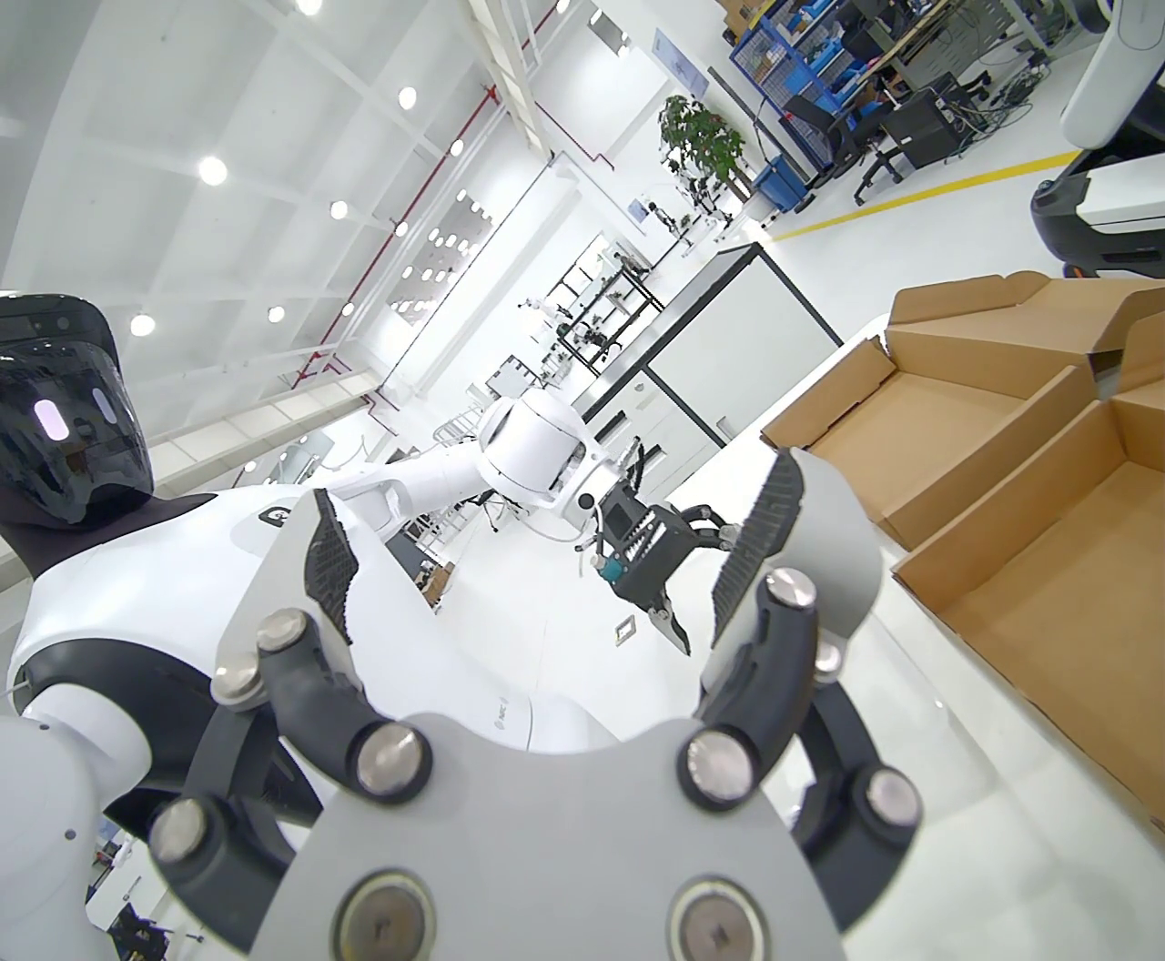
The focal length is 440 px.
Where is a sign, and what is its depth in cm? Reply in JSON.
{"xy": [678, 57], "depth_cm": 396.0}
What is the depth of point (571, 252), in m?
5.537
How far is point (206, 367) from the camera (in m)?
4.692
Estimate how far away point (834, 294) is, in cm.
266.4
